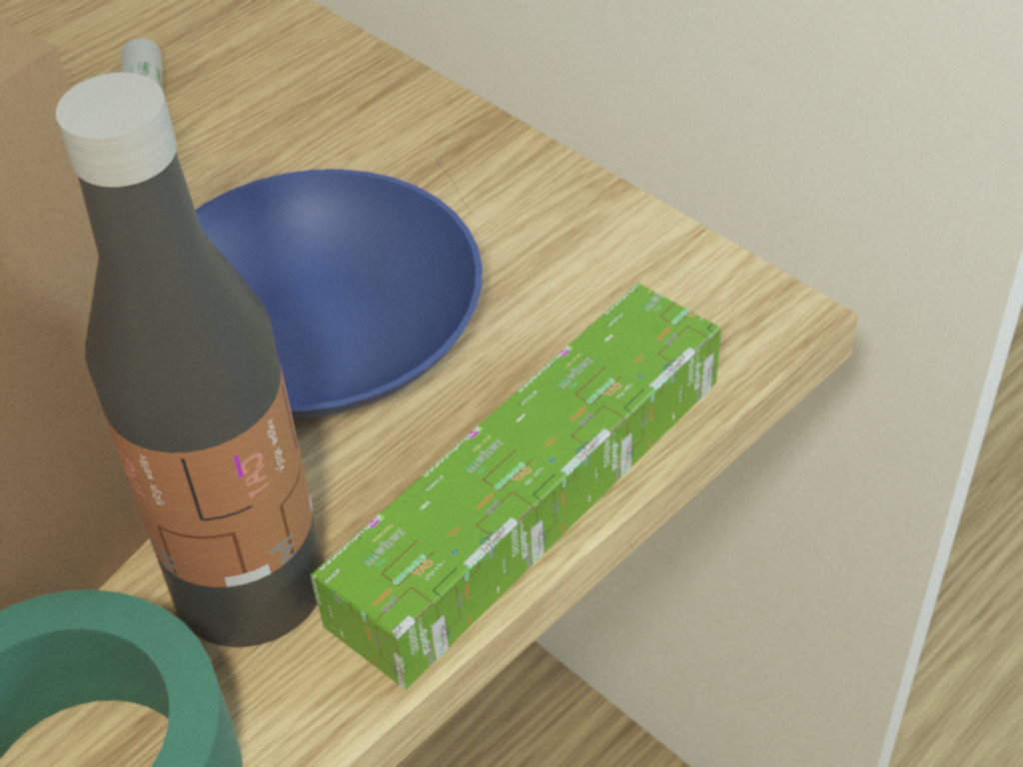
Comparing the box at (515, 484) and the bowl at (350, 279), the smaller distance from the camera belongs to the box.
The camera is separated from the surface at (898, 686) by 1.091 m.
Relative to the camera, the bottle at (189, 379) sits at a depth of 0.470 m.
